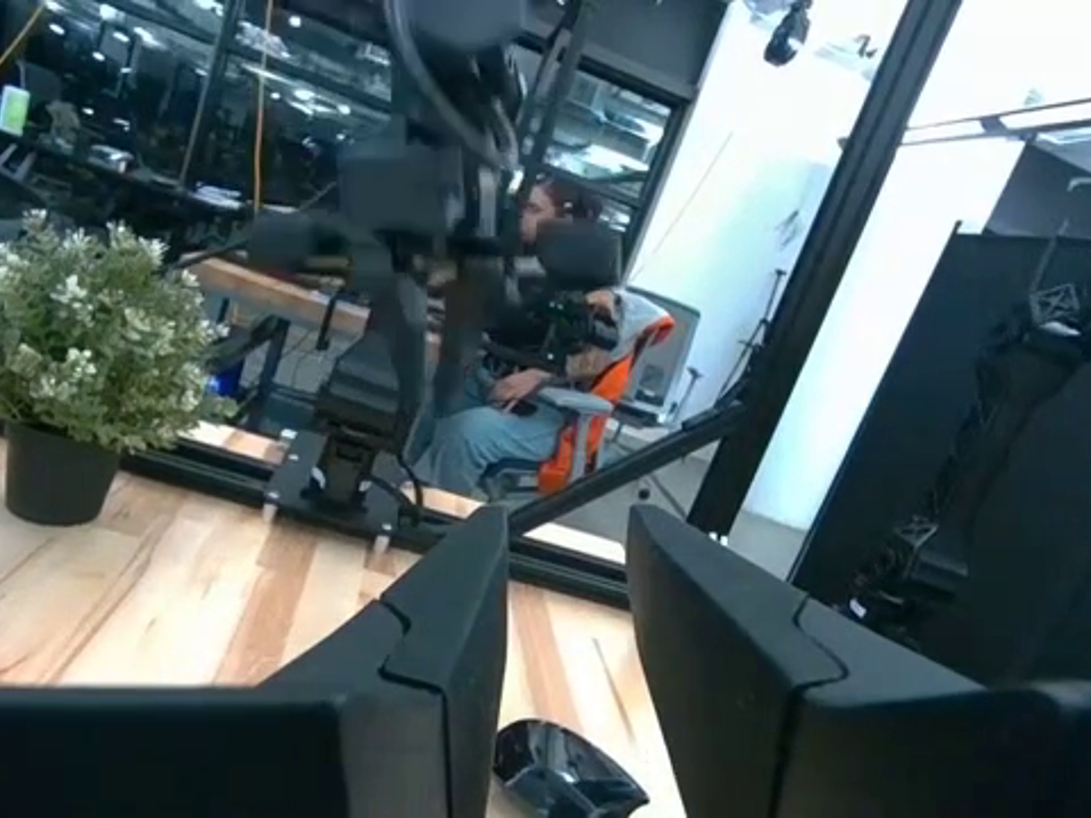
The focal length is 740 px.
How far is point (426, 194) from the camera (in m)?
0.323
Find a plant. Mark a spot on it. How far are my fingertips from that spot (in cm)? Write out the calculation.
Where the fingertips would meet: at (573, 545), depth ≈ 11.0 cm
Plant: at (82, 339), depth ≈ 48.8 cm
Forward = object depth - fingertip depth = 48.8 - 11.0 = 37.8 cm
Right of the fingertips ≈ -29.1 cm
Down from the fingertips ≈ -7.0 cm
Straight-line distance = √(forward² + right² + down²) = √(37.8² + (-29.1)² + (-7.0)²) = 48.2 cm
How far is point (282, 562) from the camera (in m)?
0.605
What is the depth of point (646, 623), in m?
0.095
